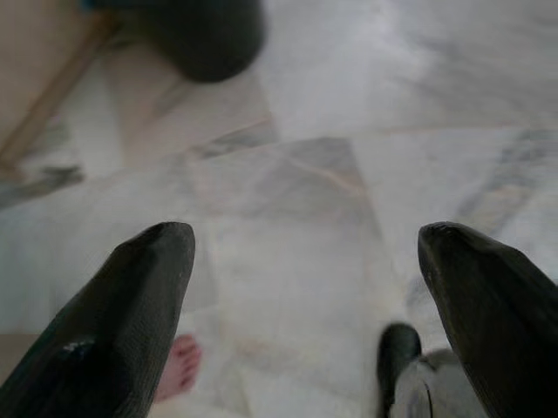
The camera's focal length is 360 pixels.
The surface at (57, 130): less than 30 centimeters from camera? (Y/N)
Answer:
N
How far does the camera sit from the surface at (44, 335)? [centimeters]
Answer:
5.7 centimeters
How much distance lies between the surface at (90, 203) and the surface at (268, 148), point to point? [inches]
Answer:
17.3 inches
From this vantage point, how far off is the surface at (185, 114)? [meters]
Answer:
0.808 meters
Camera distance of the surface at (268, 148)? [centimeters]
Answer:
74.6 centimeters
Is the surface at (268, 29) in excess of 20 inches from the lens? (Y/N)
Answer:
Y
